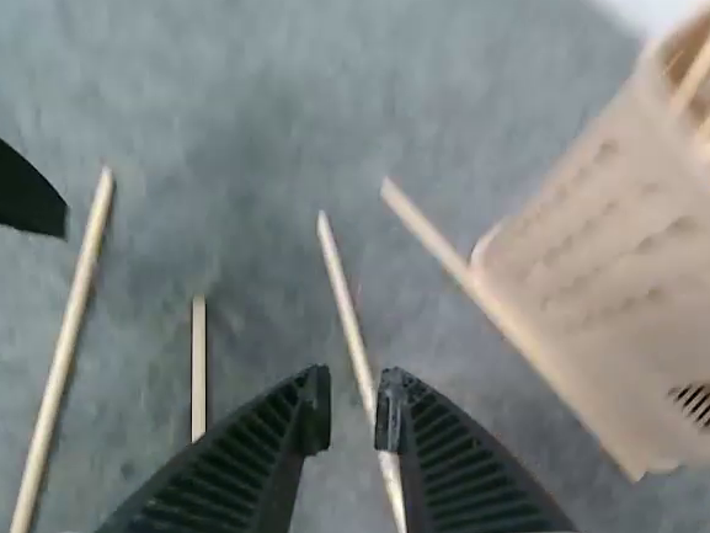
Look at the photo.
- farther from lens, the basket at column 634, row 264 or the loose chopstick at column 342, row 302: The loose chopstick
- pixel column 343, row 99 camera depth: 302 mm
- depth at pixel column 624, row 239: 184 mm
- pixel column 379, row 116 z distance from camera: 302 mm
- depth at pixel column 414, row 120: 303 mm
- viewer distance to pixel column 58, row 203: 166 mm
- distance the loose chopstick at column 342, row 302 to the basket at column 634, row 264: 129 mm
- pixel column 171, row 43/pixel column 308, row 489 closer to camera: Pixel column 308, row 489
